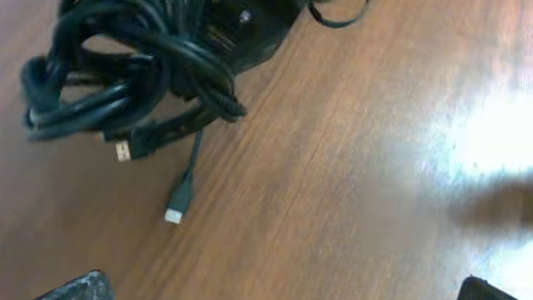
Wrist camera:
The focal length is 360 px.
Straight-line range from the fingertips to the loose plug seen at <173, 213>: 27 cm.
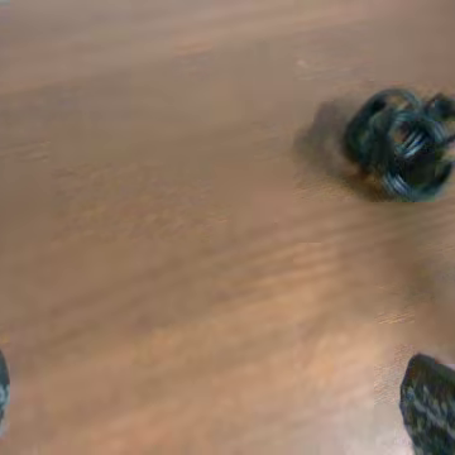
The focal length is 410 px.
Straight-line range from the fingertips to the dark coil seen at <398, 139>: 33 cm.
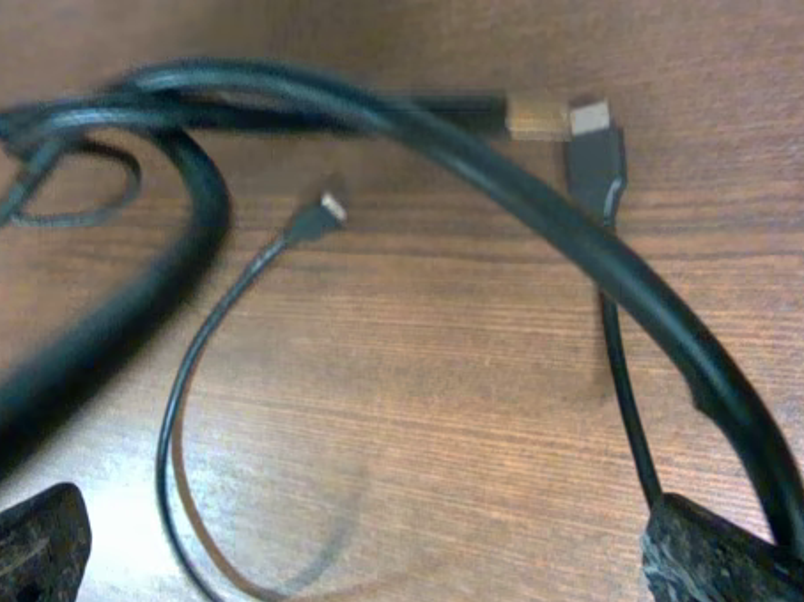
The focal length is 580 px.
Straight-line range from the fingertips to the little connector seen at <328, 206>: 20 cm.
